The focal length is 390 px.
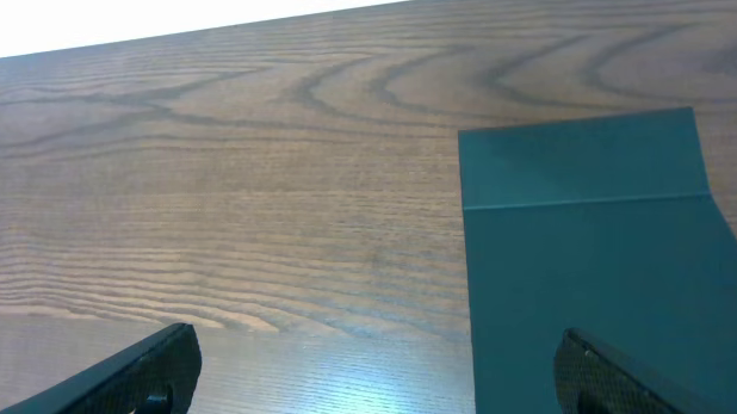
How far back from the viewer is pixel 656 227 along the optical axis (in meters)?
0.304

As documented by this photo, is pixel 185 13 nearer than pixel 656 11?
No

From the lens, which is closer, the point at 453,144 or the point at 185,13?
the point at 453,144

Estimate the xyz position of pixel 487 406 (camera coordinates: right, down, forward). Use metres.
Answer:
(0.079, 0.133, 0.255)

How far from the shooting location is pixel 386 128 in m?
0.396

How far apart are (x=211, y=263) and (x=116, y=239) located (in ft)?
0.436

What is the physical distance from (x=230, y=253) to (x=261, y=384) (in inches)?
5.31

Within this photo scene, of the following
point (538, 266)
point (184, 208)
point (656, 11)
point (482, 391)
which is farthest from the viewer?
point (184, 208)

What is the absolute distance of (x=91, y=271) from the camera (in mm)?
449

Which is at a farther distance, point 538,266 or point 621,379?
point 538,266

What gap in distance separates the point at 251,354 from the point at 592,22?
46.3cm

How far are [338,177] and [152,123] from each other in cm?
25.4

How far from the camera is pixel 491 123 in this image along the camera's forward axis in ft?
1.216

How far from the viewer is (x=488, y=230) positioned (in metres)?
0.339

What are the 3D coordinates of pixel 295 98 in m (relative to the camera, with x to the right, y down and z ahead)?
(-0.081, -0.120, 0.429)

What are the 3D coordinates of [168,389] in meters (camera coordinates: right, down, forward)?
(-0.043, 0.040, 0.084)

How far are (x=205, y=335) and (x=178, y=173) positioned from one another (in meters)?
0.185

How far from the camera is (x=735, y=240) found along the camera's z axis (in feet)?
0.932

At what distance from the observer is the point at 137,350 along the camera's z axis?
7.7 cm

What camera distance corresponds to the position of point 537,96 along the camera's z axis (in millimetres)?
365

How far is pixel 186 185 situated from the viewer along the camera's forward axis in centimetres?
44.1

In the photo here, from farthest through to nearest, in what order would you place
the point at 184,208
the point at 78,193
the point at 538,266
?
the point at 78,193, the point at 184,208, the point at 538,266

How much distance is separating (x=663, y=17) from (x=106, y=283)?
634 millimetres
